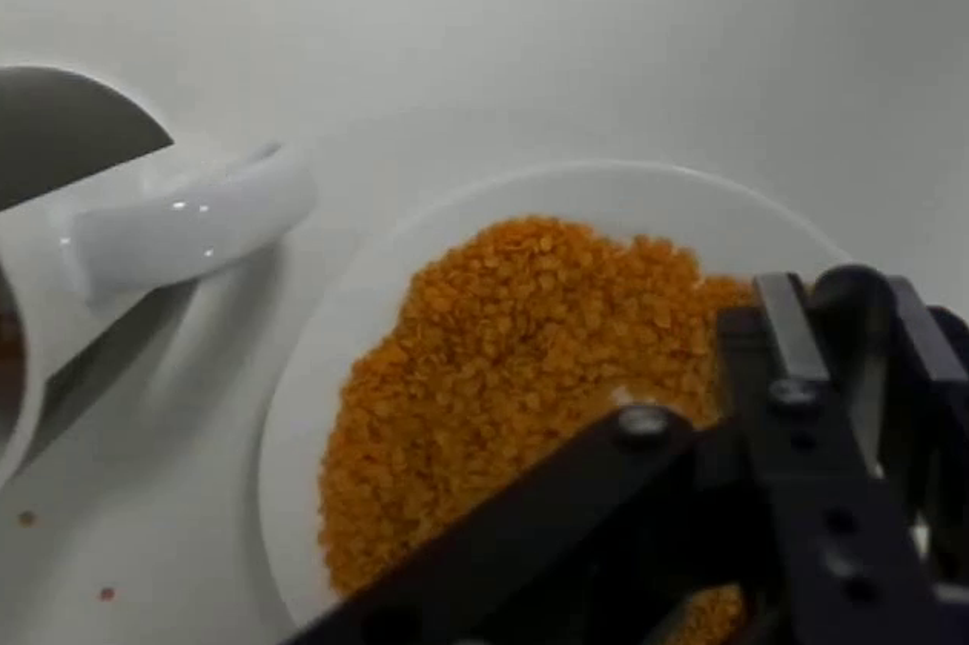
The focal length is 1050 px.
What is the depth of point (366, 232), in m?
0.292
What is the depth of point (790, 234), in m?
0.293
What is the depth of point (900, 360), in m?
0.146
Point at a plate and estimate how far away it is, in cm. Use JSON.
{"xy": [661, 200], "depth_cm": 29.0}
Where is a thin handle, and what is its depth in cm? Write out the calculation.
Position in the image: (169, 238)
Edge pixels: (74, 268), (314, 182)
Size in pixels = √((314 − 74)² + (268 − 182)²) = 255 px
Physical size ≈ 5.5 cm
Depth = focal length × physical size ÷ size in pixels = 1050 × 5.5 ÷ 255 = 22.6 cm
